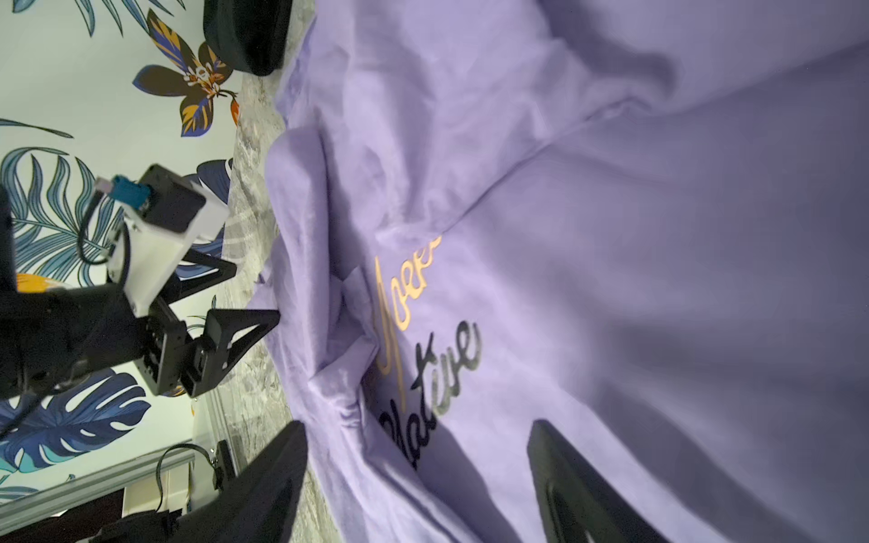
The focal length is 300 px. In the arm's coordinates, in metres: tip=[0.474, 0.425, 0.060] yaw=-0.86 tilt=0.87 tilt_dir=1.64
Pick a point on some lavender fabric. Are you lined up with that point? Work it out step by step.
Lavender fabric: at (568, 189)
Going straight down, the gripper lands at: (497, 396)
Error right in the picture ≈ 0.031 m
Error up in the picture ≈ 0.075 m
Picture right, in the arm's axes = (cos(yaw), sin(yaw)) = (cos(-0.86), sin(-0.86)) = (0.652, -0.758)
Picture up, in the arm's axes = (-sin(yaw), cos(yaw)) = (0.758, 0.652)
Move = error right * picture right + error up * picture up = 0.031 * (0.652, -0.758) + 0.075 * (0.758, 0.652) = (0.077, 0.025) m
Goal = tip + move = (0.474, 0.425) + (0.077, 0.025) = (0.551, 0.450) m
Distance to move = sqrt(0.077^2 + 0.025^2) = 0.081 m
Lined up (within 0.02 m)? 0.081 >= 0.02, so no
